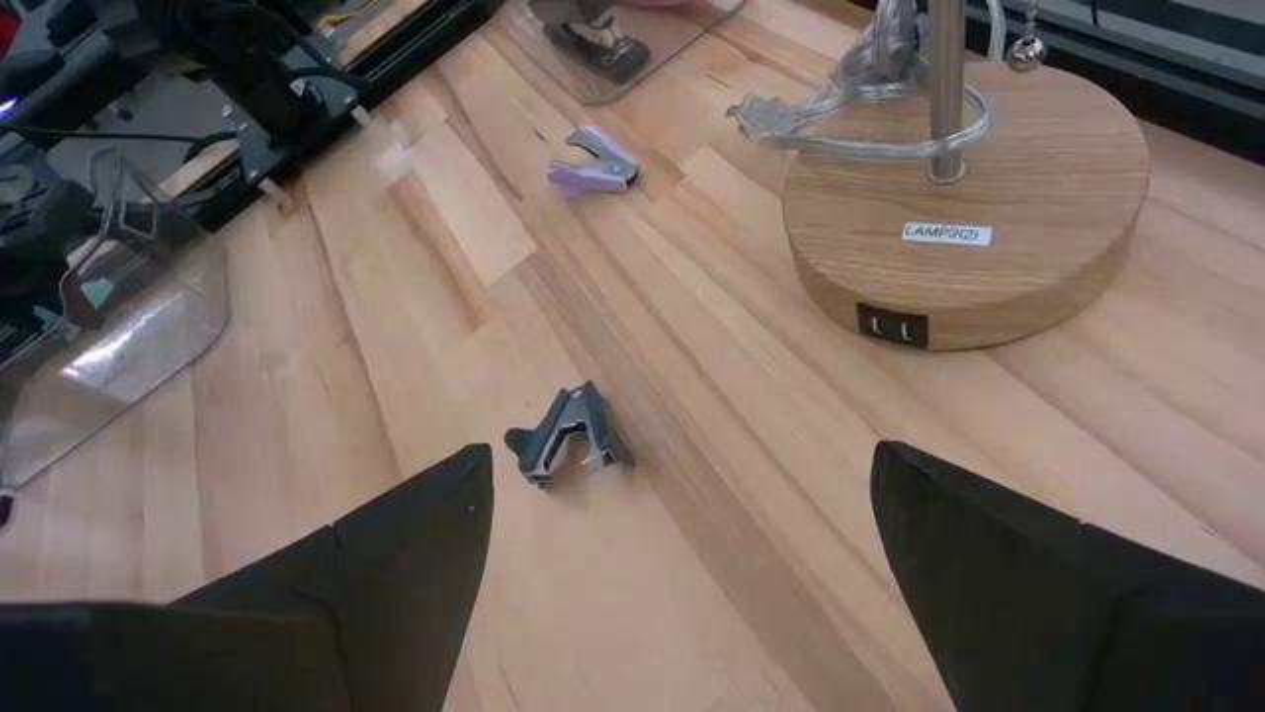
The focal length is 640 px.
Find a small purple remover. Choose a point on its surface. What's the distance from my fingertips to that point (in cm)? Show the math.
Where the fingertips would meet: at (689, 469), depth ≈ 10.9 cm
Small purple remover: at (603, 177), depth ≈ 39.5 cm
Ahead = object depth - fingertip depth = 39.5 - 10.9 = 28.6 cm
Right of the fingertips ≈ -2.5 cm
Down from the fingertips ≈ -13.1 cm
Distance = √(ahead² + right² + down²) = √(28.6² + (-2.5)² + (-13.1)²) = 31.6 cm
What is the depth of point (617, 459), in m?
0.292
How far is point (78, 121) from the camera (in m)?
0.940
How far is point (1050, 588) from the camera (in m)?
0.067
